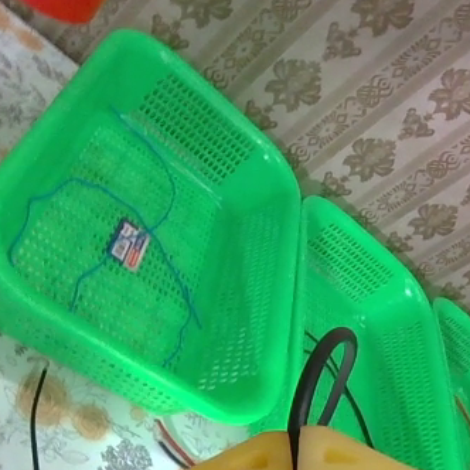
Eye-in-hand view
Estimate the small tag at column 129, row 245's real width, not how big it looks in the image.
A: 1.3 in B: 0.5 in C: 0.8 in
A
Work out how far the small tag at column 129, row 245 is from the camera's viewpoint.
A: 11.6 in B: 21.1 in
B
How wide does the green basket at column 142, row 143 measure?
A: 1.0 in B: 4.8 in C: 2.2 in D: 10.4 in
D
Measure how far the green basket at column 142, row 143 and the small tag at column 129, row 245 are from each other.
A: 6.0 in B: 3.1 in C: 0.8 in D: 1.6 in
A
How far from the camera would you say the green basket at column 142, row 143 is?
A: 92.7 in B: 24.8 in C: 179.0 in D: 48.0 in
B
